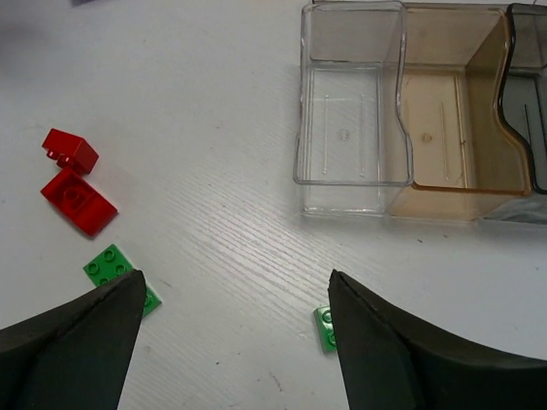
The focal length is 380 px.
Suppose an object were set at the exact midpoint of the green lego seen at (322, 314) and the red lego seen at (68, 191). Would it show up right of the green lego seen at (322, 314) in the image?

no

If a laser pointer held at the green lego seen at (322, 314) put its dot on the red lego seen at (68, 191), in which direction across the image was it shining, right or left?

left

